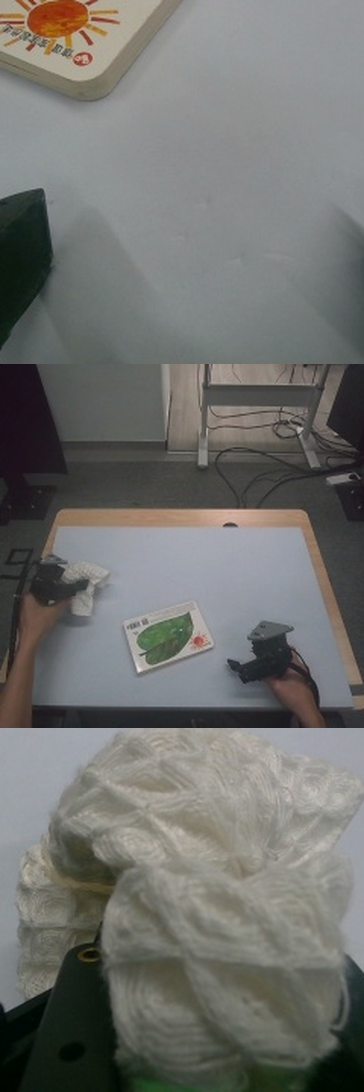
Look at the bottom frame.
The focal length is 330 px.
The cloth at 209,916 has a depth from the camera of 0.060 metres.
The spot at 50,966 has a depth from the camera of 0.100 metres.
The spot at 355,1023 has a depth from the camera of 0.062 metres.
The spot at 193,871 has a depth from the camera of 0.064 metres.
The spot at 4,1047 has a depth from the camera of 0.064 metres.
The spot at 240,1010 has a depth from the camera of 0.058 metres.
